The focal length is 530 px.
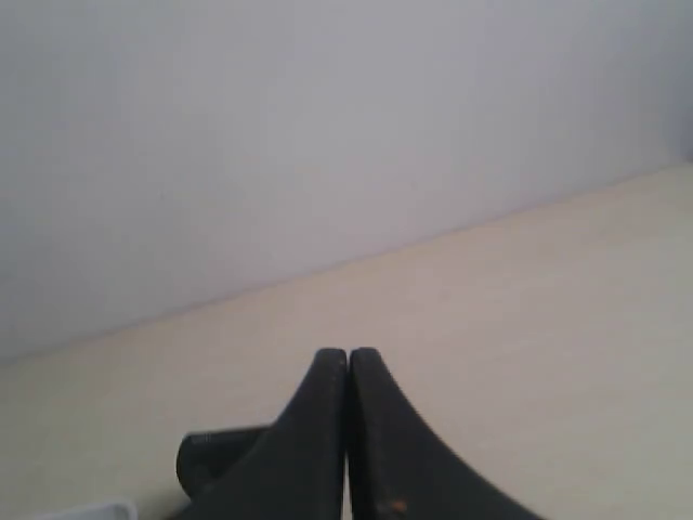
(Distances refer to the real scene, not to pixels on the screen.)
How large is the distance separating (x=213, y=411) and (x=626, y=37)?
55.3cm

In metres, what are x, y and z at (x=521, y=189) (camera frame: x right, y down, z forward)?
(0.210, -0.059, 0.638)

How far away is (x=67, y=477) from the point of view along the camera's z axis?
452mm

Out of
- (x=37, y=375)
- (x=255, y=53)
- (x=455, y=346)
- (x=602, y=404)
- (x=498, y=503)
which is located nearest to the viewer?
(x=498, y=503)

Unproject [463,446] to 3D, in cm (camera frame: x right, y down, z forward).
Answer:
(8.1, 14.2, 36.6)

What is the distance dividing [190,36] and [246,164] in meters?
0.14

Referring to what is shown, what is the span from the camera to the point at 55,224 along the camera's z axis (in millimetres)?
613

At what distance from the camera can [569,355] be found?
411 millimetres

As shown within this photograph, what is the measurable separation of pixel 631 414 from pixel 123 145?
52.7cm

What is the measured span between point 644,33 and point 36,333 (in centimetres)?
78.5

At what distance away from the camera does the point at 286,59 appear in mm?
551

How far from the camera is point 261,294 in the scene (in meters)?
0.64

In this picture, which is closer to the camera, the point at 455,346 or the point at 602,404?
the point at 602,404

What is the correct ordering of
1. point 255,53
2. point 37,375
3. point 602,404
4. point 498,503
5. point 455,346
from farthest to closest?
point 37,375, point 255,53, point 455,346, point 602,404, point 498,503

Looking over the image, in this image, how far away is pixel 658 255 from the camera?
0.49 meters

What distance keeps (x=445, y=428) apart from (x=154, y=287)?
1.380 feet

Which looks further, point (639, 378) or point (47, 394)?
point (47, 394)

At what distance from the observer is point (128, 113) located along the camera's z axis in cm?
56.3

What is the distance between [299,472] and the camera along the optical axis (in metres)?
0.07

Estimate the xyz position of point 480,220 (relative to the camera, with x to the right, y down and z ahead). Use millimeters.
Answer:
(166, -22, 655)

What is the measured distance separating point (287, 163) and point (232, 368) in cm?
23.1

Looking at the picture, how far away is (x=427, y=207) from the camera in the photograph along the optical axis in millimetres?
641

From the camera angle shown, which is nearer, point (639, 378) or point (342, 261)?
point (639, 378)
